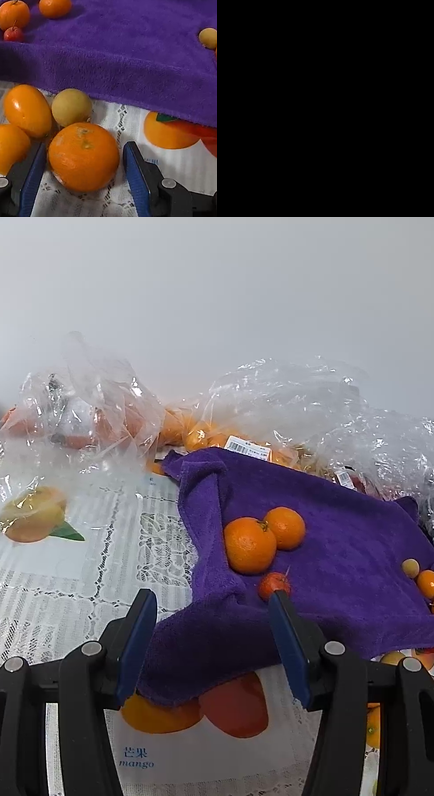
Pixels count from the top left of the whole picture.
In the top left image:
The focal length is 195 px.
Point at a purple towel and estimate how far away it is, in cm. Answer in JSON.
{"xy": [121, 33], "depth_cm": 20.2}
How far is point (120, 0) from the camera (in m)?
0.259
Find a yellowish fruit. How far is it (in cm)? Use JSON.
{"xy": [72, 106], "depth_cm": 12.7}
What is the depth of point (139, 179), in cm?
8.6
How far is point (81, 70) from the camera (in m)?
0.140
